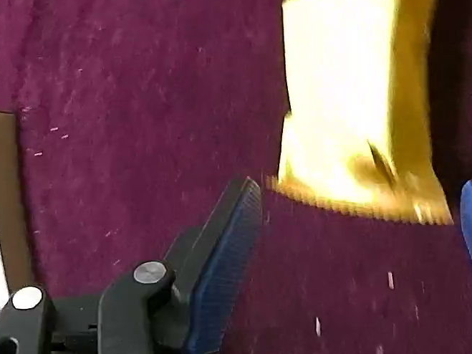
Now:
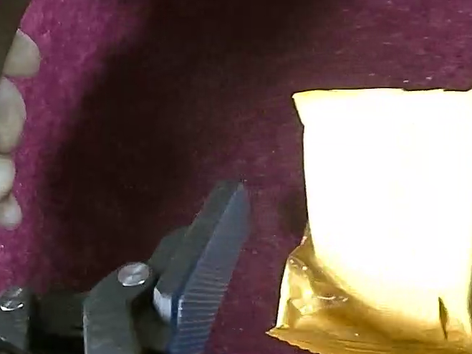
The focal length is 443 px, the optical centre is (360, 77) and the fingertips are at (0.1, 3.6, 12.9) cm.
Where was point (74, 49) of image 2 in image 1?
[138, 78]
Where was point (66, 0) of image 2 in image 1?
[119, 43]
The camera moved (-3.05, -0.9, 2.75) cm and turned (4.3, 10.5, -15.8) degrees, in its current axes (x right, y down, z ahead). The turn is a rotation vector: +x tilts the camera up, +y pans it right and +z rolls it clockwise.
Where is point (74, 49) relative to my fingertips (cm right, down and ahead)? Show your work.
Match in image 1: (138, 78)
Lens distortion: too large to triangulate
Depth by eye: about 18.0 cm
Right of the camera: about -13.7 cm
Down from the camera: about -1.3 cm
Offset = (right, down, depth) - fingertips = (-13.7, -1.3, 18.0) - (0.1, 3.6, 12.9) = (-13.8, -4.9, 5.1) cm
Is that point where the fingertips would close? no
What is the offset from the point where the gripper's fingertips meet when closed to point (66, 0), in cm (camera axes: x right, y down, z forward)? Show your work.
Match in image 1: (119, 43)
Lens distortion: too large to triangulate
Depth by eye: about 19.3 cm
Right of the camera: about -15.5 cm
Down from the camera: about -4.0 cm
Offset = (right, down, depth) - fingertips = (-15.5, -4.0, 19.3) - (0.1, 3.6, 12.9) = (-15.6, -7.6, 6.4) cm
Is that point where the fingertips would close? no
